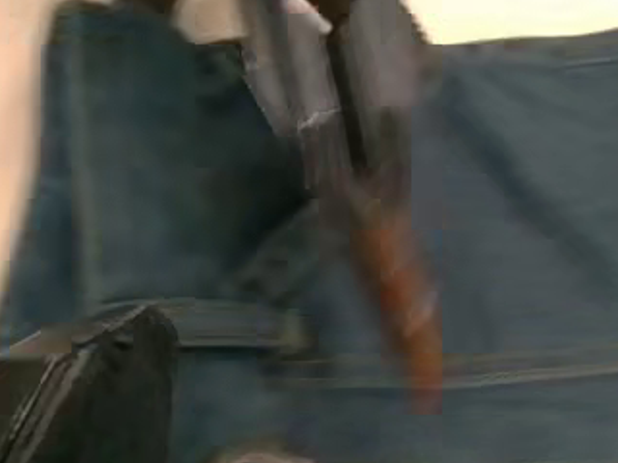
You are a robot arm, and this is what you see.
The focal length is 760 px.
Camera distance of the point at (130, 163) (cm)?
Around 21.3 centimetres.

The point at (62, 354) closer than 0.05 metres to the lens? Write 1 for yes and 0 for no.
0

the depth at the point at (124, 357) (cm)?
8.3 centimetres or so.

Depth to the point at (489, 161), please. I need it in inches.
Around 10.4 inches.

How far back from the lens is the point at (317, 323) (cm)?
Its depth is about 20.1 centimetres.

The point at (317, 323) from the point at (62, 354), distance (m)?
It's about 0.128 metres.

